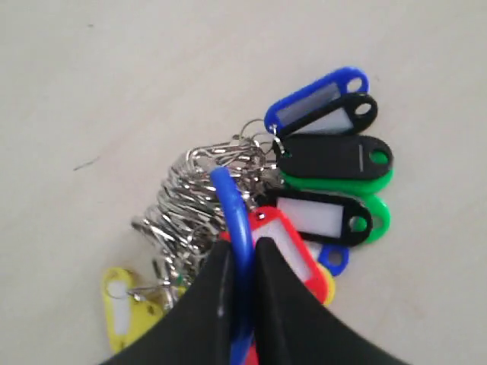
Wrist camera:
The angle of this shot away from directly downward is 25 deg.
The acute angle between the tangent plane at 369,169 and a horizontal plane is 16 deg.
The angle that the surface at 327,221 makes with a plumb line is 89 deg.
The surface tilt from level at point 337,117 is 19 deg.
